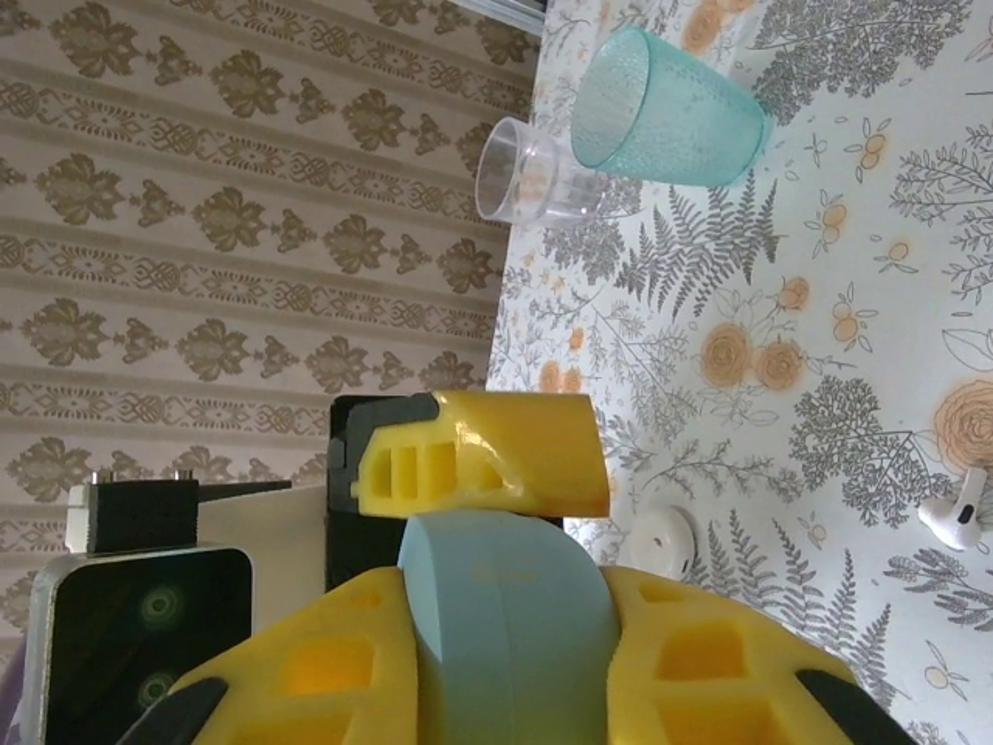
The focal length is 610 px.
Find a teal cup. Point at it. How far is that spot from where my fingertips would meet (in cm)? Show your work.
Where the fingertips would meet: pixel (508, 602), depth ≈ 9.3 cm
Teal cup: pixel (657, 117), depth ≈ 31.6 cm
Forward = object depth - fingertip depth = 31.6 - 9.3 = 22.3 cm
Right of the fingertips ≈ 8.1 cm
Down from the fingertips ≈ -16.9 cm
Straight-line distance = √(forward² + right² + down²) = √(22.3² + 8.1² + (-16.9)²) = 29.1 cm
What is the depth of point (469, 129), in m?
0.736
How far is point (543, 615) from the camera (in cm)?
7.3
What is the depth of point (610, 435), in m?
0.471
